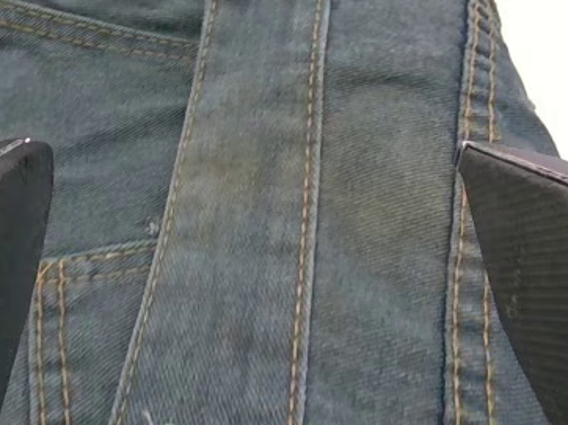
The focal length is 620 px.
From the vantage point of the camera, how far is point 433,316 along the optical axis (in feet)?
0.56

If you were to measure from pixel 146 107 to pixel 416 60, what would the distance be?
9.1 cm

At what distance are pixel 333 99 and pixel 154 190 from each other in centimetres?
6.4

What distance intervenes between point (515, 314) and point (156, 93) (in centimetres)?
14.9

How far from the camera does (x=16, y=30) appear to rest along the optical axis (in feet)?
0.66

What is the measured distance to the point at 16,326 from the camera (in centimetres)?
7.9

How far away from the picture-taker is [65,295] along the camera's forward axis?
0.17 m

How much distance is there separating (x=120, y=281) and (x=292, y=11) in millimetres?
111

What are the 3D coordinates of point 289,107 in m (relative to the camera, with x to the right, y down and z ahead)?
(0.001, -0.034, 0.196)

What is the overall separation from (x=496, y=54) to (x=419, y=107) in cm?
4.2

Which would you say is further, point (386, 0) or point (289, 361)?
point (386, 0)

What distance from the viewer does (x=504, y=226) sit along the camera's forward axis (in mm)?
93

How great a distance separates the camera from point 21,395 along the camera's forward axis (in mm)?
154

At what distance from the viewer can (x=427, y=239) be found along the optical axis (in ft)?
0.60

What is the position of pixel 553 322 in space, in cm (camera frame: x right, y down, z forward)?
(3.3, 1.3, 8.1)

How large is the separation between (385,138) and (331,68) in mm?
30

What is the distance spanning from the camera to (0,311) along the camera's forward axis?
0.07 metres

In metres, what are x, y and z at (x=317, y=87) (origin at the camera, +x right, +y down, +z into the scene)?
(0.010, -0.040, 0.198)

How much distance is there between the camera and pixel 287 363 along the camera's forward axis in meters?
0.16
